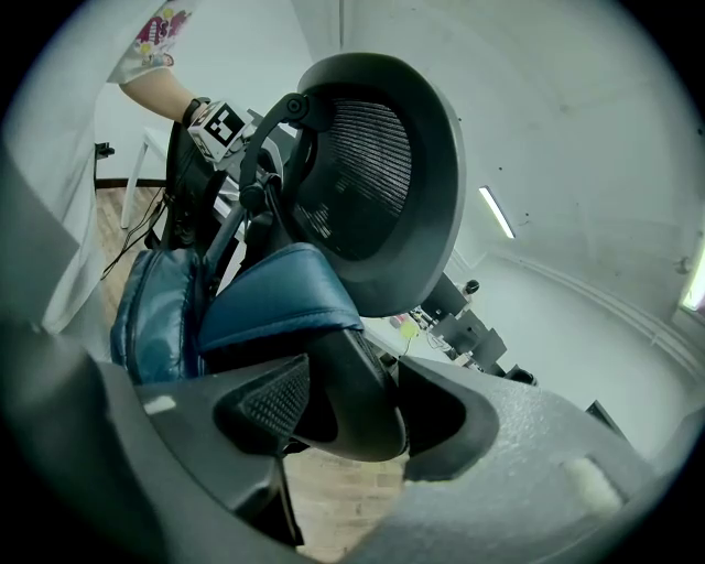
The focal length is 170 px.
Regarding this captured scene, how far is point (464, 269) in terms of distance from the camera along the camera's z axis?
142.83 inches

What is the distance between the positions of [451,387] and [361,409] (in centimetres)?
6.0

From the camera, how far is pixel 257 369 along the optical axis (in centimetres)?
7.3

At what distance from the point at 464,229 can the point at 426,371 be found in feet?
13.96

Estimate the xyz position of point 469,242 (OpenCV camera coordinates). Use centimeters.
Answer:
(273.5, -78.4, 342.5)

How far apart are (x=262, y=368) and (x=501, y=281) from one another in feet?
13.31

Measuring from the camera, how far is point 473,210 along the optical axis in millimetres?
3159

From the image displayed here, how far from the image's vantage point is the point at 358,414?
0.09 metres

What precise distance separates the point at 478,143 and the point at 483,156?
0.24 m

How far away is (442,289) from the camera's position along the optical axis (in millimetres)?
1397

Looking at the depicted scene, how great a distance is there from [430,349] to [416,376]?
43.76 inches

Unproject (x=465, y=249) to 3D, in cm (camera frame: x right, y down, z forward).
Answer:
(262.7, -62.7, 346.8)

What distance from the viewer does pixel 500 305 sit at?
2496mm

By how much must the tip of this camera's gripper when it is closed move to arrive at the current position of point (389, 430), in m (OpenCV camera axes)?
(0.030, 0.046, -0.023)

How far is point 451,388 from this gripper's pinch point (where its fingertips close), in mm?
69

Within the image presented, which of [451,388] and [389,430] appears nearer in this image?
[451,388]

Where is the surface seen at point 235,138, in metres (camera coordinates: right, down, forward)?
(-0.186, -0.217, 0.183)

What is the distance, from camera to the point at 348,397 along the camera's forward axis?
0.306 ft

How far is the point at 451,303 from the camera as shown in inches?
58.51

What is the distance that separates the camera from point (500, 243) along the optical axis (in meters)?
3.14

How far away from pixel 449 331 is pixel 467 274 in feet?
9.89
